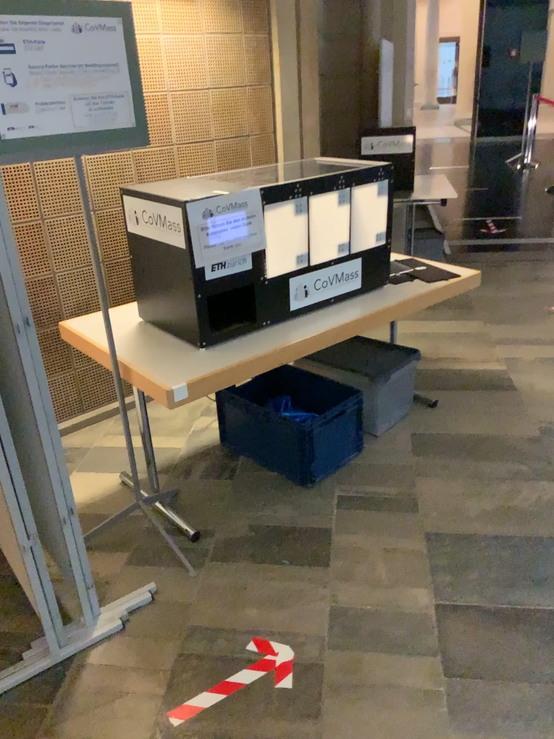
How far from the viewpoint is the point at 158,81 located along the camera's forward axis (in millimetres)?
2936

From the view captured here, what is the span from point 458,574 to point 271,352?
99 cm

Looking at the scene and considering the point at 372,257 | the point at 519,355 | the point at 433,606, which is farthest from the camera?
the point at 519,355

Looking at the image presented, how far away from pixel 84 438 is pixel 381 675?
194 cm

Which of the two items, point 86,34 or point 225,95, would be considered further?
point 225,95

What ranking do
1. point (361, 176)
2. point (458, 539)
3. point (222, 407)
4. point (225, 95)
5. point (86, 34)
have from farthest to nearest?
point (225, 95), point (222, 407), point (361, 176), point (458, 539), point (86, 34)

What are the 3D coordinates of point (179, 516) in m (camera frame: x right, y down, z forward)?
(-0.39, 0.62, 2.45)

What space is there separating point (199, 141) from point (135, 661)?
2.49 metres

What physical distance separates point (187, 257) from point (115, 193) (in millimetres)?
1138

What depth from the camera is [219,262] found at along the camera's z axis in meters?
2.08

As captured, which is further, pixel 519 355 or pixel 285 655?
pixel 519 355

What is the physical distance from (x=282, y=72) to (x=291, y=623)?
9.53ft

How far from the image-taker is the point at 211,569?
2.19 metres

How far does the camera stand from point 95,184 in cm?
290

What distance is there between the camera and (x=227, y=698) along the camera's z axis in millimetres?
1709

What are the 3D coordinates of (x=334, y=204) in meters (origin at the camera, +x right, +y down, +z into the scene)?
(0.23, -0.61, 2.38)

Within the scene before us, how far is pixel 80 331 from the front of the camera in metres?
2.42

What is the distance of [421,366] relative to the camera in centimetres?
365

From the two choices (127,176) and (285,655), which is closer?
(285,655)

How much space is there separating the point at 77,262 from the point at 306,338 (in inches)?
52.3

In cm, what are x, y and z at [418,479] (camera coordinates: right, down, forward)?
(61, 50, 261)

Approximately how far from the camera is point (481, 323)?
4.21m

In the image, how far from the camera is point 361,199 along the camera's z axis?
2.45 metres
